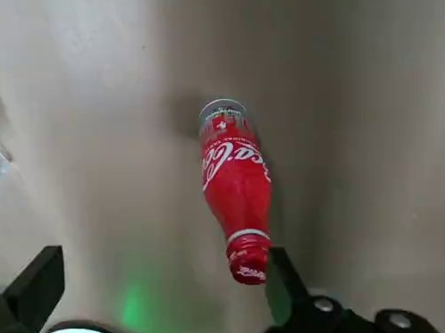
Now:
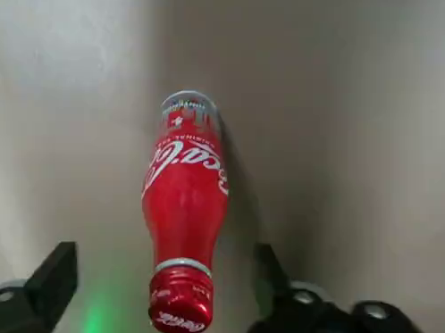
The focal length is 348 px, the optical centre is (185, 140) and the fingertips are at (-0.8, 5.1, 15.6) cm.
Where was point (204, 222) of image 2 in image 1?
[258, 203]
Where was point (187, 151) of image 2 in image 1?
[237, 150]
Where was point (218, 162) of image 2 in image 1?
[260, 157]
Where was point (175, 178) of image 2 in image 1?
[232, 171]
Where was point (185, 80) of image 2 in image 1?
[218, 91]
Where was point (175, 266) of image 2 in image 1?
[244, 235]
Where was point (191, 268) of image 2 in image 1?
[256, 235]
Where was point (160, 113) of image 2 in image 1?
[202, 121]
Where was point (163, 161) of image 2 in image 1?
[220, 158]
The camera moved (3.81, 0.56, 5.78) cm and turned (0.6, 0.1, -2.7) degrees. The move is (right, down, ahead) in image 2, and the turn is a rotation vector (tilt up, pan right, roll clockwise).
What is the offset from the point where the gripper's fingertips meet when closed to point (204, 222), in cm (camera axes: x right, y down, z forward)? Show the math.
Same point in image 1: (258, 203)
Lens distortion: small
Corrected for the turn = (258, 203) rotated by (-0.6, -0.1, 2.7) degrees = (254, 210)
Parallax in x = 254 - 204 = 50 px
Pixels from centre = 254 - 185 = 69 px
Depth = (focal length × move right - pixels from centre × move ahead) / parallax = (348 × 3.81 - 69 × 5.78) / 50 = (1325.88 - 398.82) / 50 = 927.06 / 50 = 18.5 cm
Right of the camera = (x - centre x) × depth / focal length = (204 - 185) × 18.5 / 348 = 1.0 cm
Down from the camera = (y - centre y) × depth / focal length = (222 - 140) × 18.5 / 348 = 4.4 cm
From the fingertips = (right, down, depth) - fingertips = (1.0, 4.4, 18.5) - (-0.8, 5.1, 15.6) = (1.8, -0.7, 2.9) cm
If I closed now, would that point be between the fingertips? no
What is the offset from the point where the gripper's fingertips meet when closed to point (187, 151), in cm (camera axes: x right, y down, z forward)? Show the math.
Same point in image 1: (237, 150)
Lens distortion: small
Corrected for the turn = (237, 150) rotated by (-0.6, -0.1, 2.7) degrees = (236, 156)
Parallax in x = 236 - 187 = 49 px
Pixels from centre = 236 - 185 = 51 px
Depth = (focal length × move right - pixels from centre × move ahead) / parallax = (348 × 3.81 - 51 × 5.78) / 49 = (1325.88 - 294.78) / 49 = 1031.1 / 49 = 21.0 cm
Right of the camera = (x - centre x) × depth / focal length = (187 - 185) × 21.0 / 348 = 0.1 cm
Down from the camera = (y - centre y) × depth / focal length = (151 - 140) × 21.0 / 348 = 0.7 cm
From the fingertips = (right, down, depth) - fingertips = (0.1, 0.7, 21.0) - (-0.8, 5.1, 15.6) = (0.9, -4.4, 5.4) cm
If I closed now, would that point be between the fingertips? no
